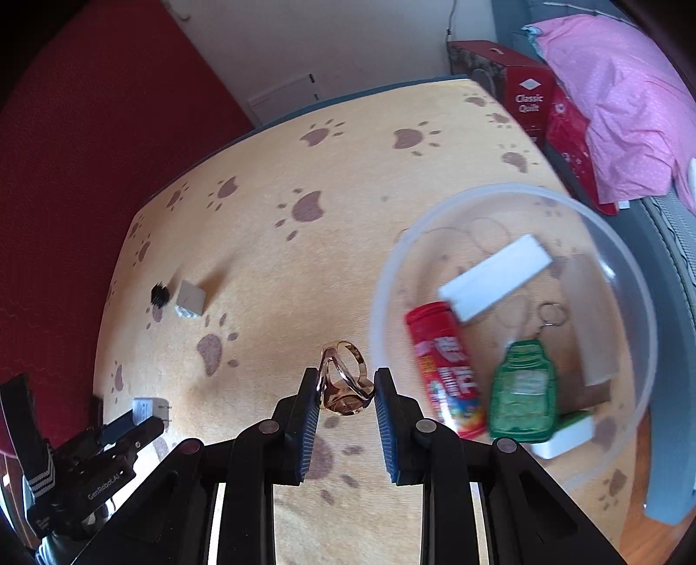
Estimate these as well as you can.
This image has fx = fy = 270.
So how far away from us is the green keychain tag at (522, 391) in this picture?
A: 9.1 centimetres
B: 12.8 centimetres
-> B
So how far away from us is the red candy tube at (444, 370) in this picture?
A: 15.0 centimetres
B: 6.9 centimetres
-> A
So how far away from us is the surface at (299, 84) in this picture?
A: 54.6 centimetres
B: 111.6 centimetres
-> B
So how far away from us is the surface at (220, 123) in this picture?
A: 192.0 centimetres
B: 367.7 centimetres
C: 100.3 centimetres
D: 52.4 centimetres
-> C
